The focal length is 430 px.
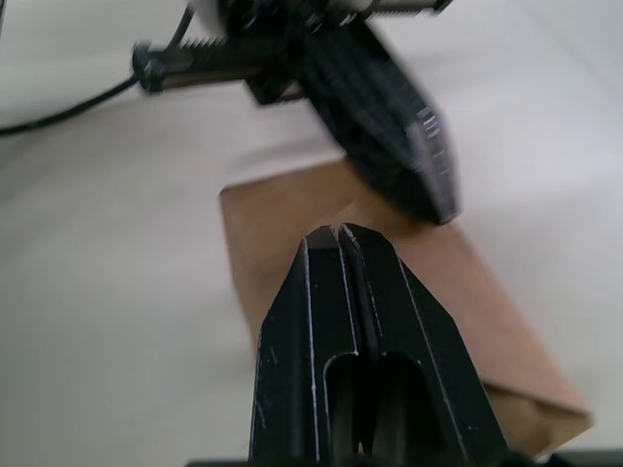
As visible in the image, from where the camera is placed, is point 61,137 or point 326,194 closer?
point 326,194

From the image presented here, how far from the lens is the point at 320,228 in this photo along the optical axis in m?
0.092

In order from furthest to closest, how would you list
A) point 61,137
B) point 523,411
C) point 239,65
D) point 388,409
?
1. point 61,137
2. point 239,65
3. point 523,411
4. point 388,409

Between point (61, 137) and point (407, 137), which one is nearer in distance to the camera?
point (407, 137)

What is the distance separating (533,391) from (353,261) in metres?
0.053

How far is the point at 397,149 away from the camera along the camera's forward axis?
114mm

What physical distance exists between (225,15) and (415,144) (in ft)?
0.244

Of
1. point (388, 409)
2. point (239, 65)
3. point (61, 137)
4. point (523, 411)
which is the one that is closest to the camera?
point (388, 409)

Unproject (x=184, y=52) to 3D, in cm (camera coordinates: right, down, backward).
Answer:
(-3.8, -5.4, -12.5)

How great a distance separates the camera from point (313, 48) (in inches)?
4.99

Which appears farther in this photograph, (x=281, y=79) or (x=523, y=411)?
(x=281, y=79)

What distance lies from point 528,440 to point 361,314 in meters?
0.052

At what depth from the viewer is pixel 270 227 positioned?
0.124 meters

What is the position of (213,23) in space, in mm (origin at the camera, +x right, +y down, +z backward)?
(-32, -70, -138)

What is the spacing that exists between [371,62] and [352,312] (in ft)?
0.285

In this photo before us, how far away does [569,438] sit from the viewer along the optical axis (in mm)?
90

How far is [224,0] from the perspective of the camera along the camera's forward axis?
0.427 ft

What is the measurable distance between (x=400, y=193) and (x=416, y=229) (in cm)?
1.2

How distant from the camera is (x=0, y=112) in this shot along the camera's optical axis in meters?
0.229

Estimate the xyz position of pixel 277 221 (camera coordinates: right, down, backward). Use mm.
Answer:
(-10, -4, -124)

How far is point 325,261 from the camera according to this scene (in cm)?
7.5

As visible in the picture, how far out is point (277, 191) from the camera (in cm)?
12.9
